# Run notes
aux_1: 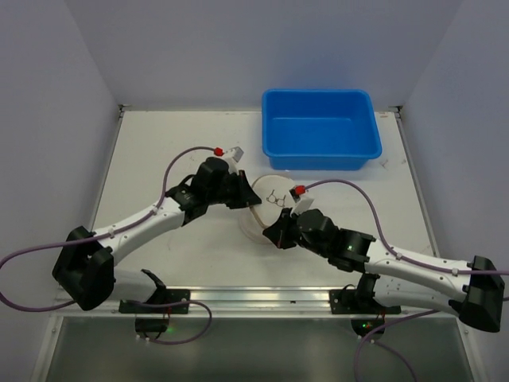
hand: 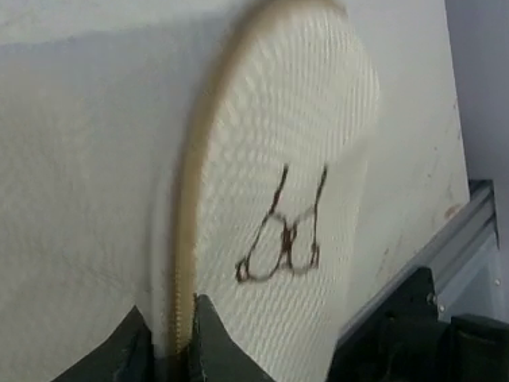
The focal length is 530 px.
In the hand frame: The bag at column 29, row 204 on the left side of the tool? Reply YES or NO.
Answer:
YES
